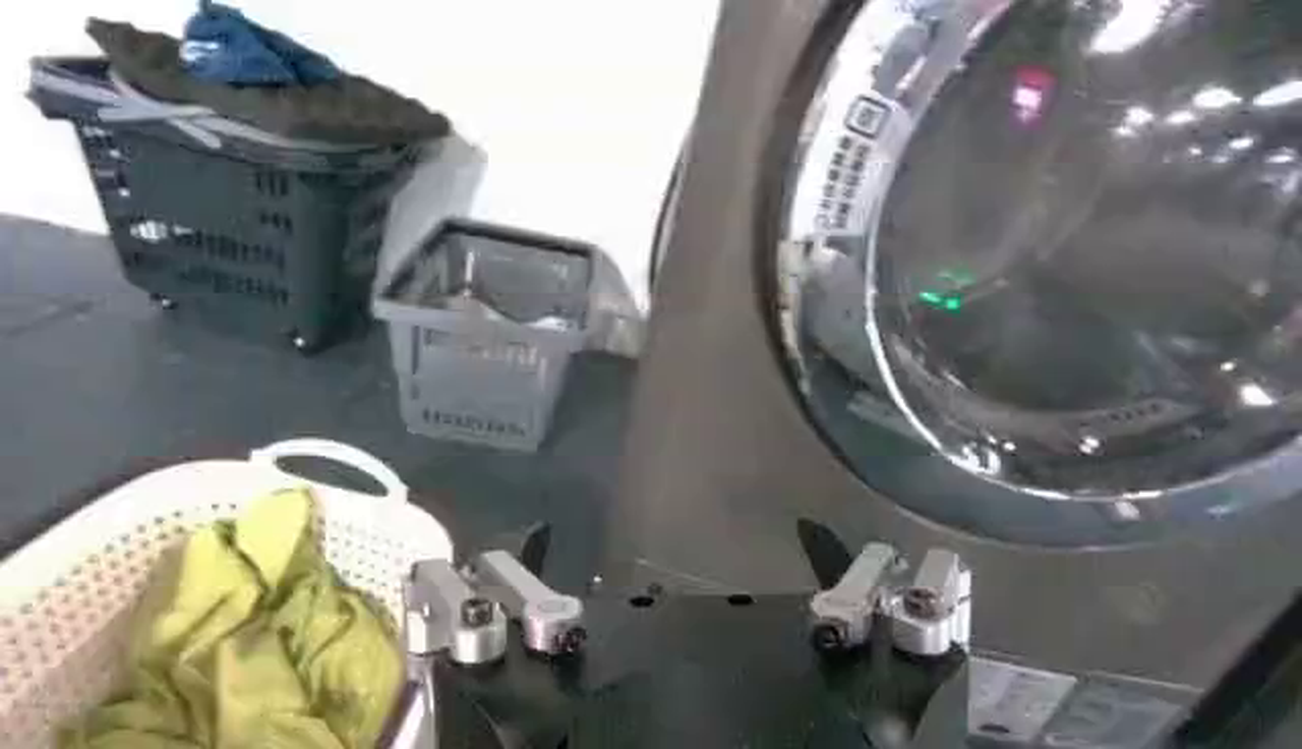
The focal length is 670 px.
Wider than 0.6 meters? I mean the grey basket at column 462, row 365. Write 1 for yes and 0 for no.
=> 0
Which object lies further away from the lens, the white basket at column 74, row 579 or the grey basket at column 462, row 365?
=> grey basket
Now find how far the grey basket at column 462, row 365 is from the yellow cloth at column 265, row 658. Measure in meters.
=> 0.476
